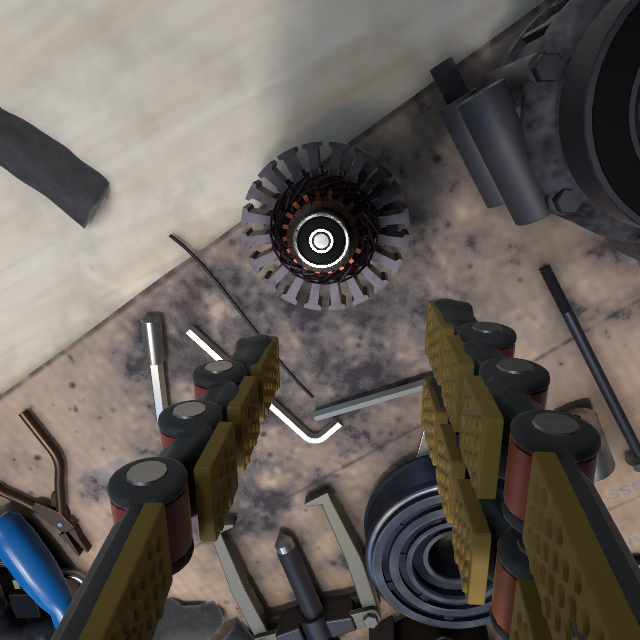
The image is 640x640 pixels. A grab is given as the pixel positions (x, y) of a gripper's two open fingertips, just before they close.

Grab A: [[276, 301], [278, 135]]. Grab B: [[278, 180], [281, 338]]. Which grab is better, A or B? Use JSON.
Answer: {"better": "A", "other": "finger_hits_object"}

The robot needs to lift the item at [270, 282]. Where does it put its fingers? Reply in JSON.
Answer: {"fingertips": [[291, 309], [422, 211]]}

